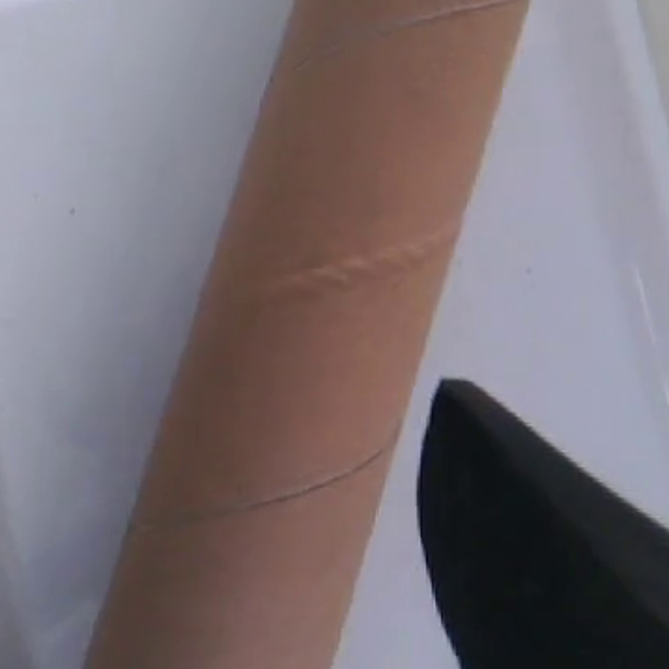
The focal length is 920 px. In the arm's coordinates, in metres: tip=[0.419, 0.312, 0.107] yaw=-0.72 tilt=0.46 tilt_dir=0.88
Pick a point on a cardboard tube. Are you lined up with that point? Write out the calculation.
Cardboard tube: at (234, 578)
Going straight down, the gripper lands at: (196, 392)
Gap right in the picture ≈ 0.008 m
Gap up in the picture ≈ -0.035 m
Picture right, in the arm's axes = (cos(yaw), sin(yaw)) = (cos(-0.72), sin(-0.72)) = (0.752, -0.659)
Picture up, in the arm's axes = (-sin(yaw), cos(yaw)) = (0.659, 0.752)
Move = gap right × picture right + gap up × picture up = 0.008 × (0.752, -0.659) + (-0.035) × (0.659, 0.752) = (-0.017, -0.032) m
Target = tip + move = (0.419, 0.312) + (-0.017, -0.032) = (0.402, 0.280) m
Length of the move = √((-0.017)² + (-0.032)²) = 0.036 m
Lined up (within 0.02 m)? 0.036 ≥ 0.02, so no
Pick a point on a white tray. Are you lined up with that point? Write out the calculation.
White tray: at (56, 73)
Going straight down, the gripper lands at: (196, 392)
Gap right in the picture ≈ -0.038 m
Gap up in the picture ≈ 0.076 m
Picture right, in the arm's axes = (cos(yaw), sin(yaw)) = (cos(-0.72), sin(-0.72)) = (0.752, -0.659)
Picture up, in the arm's axes = (-sin(yaw), cos(yaw)) = (0.659, 0.752)
Move = gap right × picture right + gap up × picture up = -0.038 × (0.752, -0.659) + 0.076 × (0.659, 0.752) = (0.022, 0.082) m
Target = tip + move = (0.419, 0.312) + (0.022, 0.082) = (0.441, 0.394) m
Length of the move = √(0.022² + 0.082²) = 0.085 m
Lined up (within 0.02 m)? 0.085 ≥ 0.02, so no
